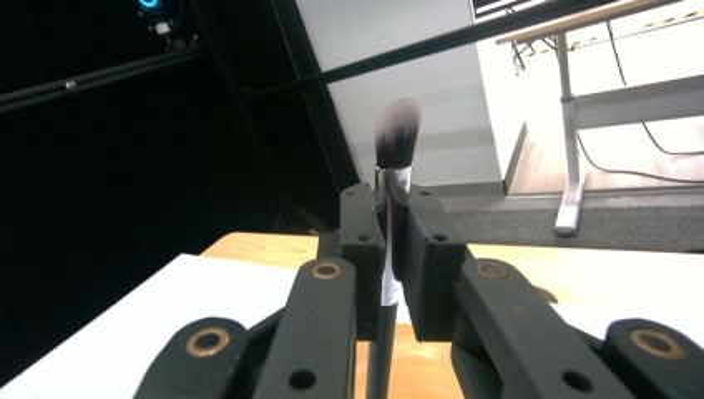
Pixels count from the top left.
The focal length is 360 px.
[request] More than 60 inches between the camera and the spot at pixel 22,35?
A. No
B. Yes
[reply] A
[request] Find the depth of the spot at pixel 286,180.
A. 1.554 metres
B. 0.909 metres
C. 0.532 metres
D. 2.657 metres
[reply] A
